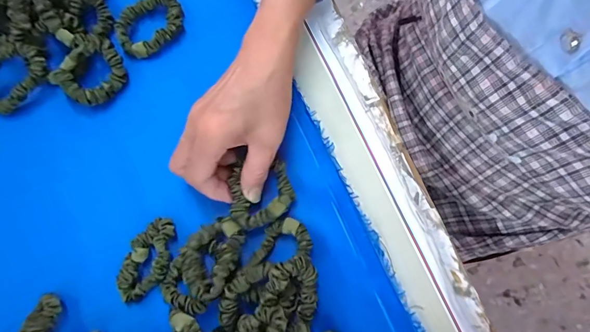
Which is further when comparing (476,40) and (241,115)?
(241,115)

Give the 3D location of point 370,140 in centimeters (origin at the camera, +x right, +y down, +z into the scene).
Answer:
(7.1, -2.4, 34.7)

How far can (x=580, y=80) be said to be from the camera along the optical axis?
0.216 meters

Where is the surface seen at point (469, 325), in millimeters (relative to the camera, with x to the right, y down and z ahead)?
(144, 132, 307)

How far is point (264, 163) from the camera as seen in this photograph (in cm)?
31.4

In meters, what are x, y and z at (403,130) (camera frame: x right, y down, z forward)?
(0.119, -0.039, 0.408)

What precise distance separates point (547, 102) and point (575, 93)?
1.5 cm

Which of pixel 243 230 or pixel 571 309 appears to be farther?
pixel 571 309

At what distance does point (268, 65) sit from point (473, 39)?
0.484 ft

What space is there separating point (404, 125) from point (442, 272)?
0.163 m

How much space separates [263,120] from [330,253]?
0.423 feet

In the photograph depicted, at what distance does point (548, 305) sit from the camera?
3.066 ft

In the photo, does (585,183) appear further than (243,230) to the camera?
No

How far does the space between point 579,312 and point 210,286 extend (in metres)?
1.028

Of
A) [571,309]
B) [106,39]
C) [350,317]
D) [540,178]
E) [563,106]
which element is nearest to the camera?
[563,106]

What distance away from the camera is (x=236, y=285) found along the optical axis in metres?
0.305

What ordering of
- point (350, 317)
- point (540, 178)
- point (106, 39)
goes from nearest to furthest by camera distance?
point (540, 178)
point (350, 317)
point (106, 39)

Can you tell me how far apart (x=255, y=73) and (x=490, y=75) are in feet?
0.556

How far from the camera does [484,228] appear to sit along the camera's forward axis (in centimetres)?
41.5

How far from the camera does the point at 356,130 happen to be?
34.9cm

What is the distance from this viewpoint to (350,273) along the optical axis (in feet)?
1.049

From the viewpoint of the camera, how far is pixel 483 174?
1.259 ft

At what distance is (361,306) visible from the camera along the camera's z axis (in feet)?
1.030
